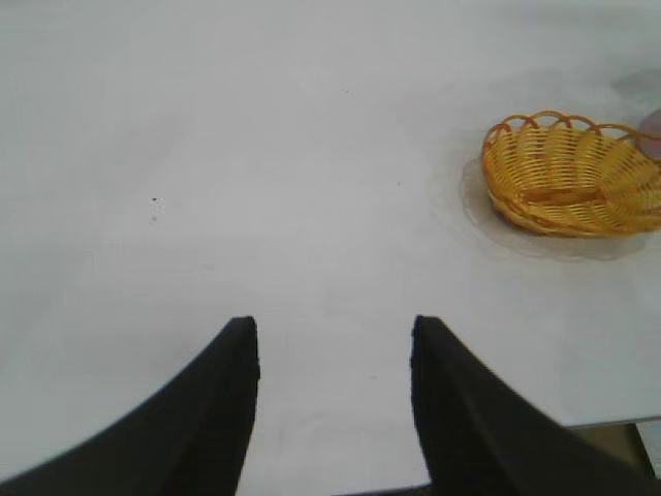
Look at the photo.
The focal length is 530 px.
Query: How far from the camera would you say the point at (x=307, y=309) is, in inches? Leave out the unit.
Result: 14.8
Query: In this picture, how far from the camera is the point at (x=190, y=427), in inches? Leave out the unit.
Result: 3.0
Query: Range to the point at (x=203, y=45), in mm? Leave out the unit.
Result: 528
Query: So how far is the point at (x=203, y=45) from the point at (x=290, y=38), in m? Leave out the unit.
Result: 0.088
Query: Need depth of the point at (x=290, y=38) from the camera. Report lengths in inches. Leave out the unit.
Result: 21.6
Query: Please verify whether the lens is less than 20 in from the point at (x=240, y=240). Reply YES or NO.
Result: YES
